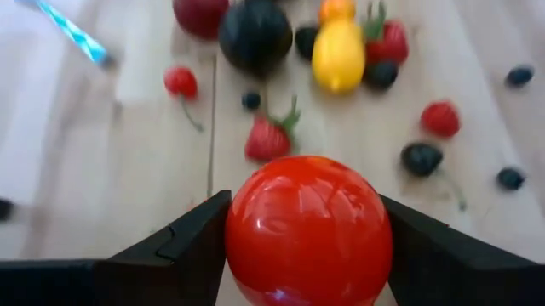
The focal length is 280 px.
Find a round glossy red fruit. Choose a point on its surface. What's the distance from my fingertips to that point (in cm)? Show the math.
Where the fingertips would meet: at (300, 204), depth ≈ 11.0 cm
Round glossy red fruit: at (309, 230), depth ≈ 7.2 cm
Forward = object depth − fingertip depth = 7.2 − 11.0 = -3.8 cm
Right of the fingertips ≈ -0.1 cm
Down from the fingertips ≈ 0.0 cm
Total distance = √(forward² + right² + down²) = √((-3.8)² + (-0.1)² + 0.0²) = 3.8 cm
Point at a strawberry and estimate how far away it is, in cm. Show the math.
Position in the image: (269, 143)
Opposite edges: (254, 121), (291, 133)
Size in the image = √((291 − 254)² + (133 − 121)²) = 39 px
Real size ≈ 2.6 cm
Depth = focal length × real size / size in the image = 280 × 2.6 / 39 = 18.7 cm
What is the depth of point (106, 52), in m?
0.242
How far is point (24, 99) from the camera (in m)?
0.237
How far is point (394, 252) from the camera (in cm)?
8.3
